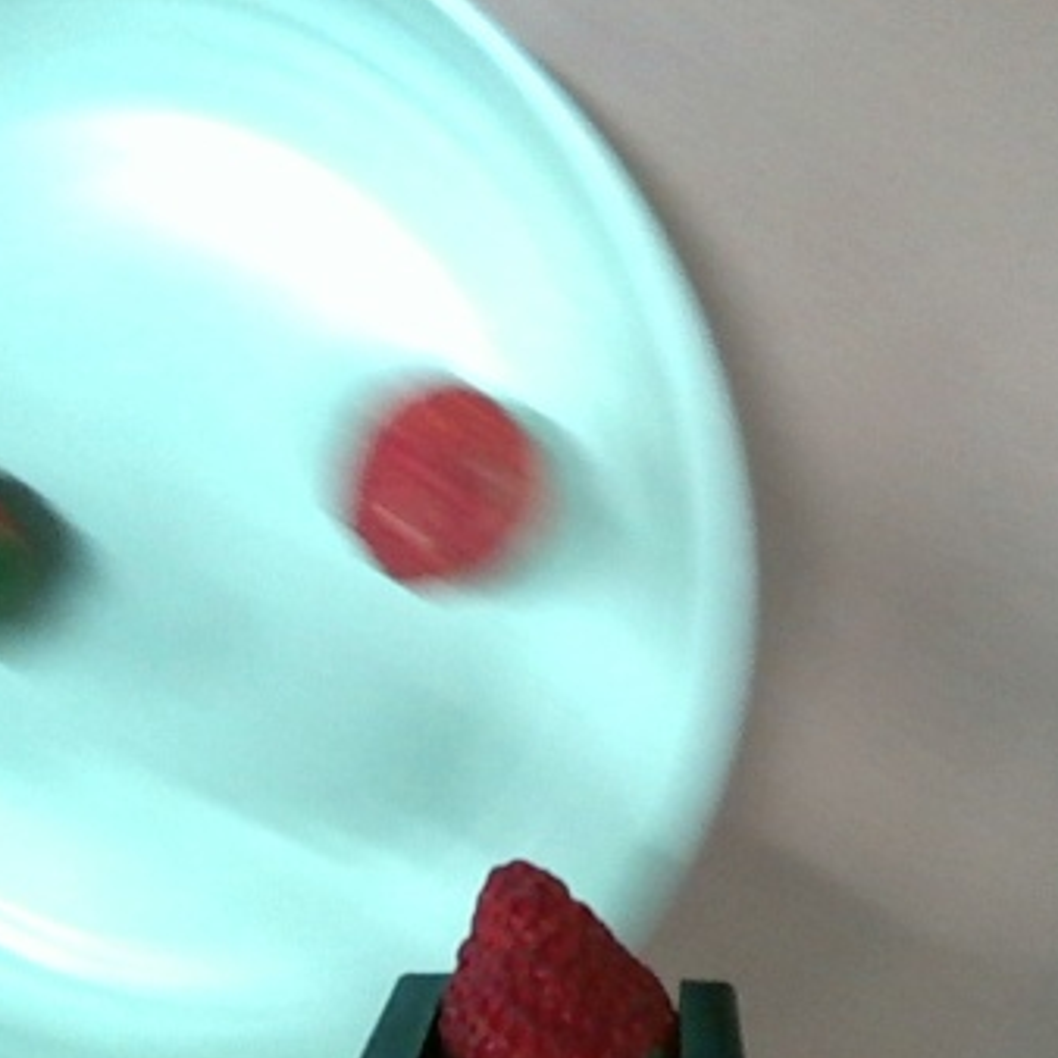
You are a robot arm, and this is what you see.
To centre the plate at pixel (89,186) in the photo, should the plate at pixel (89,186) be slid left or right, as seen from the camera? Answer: Right.
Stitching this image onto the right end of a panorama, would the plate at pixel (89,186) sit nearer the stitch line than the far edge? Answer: Yes.
